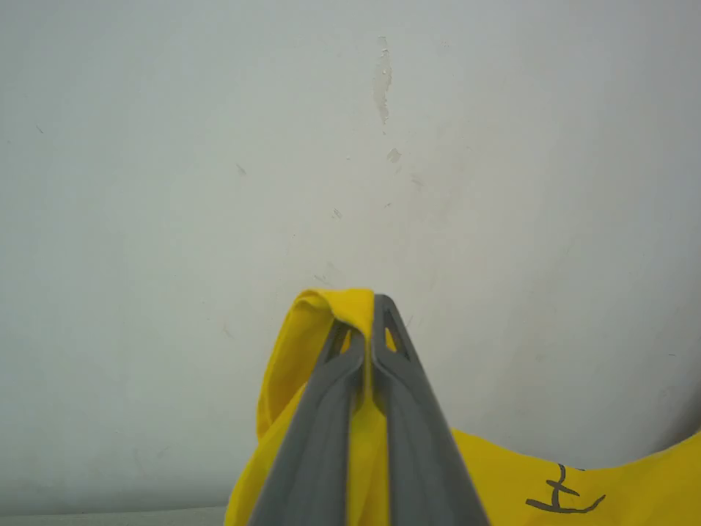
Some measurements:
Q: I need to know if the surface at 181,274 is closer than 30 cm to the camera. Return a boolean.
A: false
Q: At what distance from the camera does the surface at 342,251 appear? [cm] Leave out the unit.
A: 47.5
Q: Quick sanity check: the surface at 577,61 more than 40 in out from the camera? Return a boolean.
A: false
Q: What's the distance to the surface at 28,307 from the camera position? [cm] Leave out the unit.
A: 45.1
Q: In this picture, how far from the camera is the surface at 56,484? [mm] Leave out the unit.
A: 569
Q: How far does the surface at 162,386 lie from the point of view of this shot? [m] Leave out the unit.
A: 0.521
